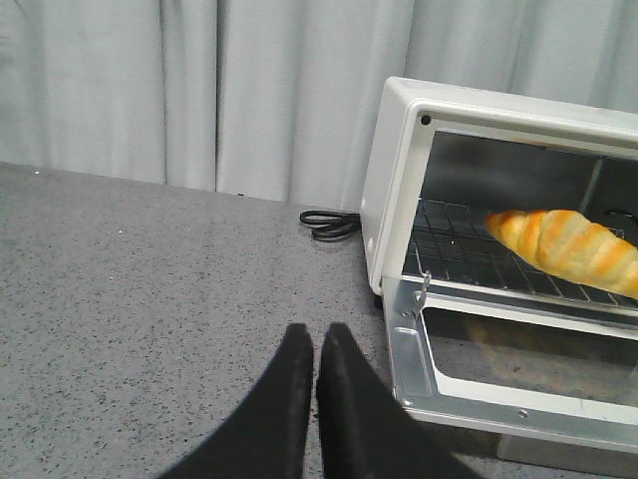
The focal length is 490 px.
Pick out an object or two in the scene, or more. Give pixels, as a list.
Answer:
- black power cord (329, 223)

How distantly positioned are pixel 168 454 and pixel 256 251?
0.284 metres

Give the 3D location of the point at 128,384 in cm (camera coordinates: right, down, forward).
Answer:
(-13.1, 11.3, 34.0)

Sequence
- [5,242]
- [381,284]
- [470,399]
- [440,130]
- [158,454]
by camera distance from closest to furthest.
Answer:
[158,454] < [470,399] < [440,130] < [381,284] < [5,242]

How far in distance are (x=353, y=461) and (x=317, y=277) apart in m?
0.456

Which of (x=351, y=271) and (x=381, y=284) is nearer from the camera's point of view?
(x=381, y=284)

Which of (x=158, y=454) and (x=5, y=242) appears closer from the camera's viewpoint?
(x=158, y=454)

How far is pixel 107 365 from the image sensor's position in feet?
1.164

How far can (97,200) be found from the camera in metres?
0.626

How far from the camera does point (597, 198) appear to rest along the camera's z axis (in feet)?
1.975

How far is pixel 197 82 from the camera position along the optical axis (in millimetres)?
659

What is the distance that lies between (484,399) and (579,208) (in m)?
0.387

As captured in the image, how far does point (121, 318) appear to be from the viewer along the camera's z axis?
1.337ft

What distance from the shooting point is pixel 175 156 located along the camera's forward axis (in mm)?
706

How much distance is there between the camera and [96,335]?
1.257 feet

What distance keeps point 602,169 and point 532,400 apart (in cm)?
37.5

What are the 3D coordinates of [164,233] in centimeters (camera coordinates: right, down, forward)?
(-17.8, 1.6, 56.7)

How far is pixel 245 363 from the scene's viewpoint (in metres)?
0.377
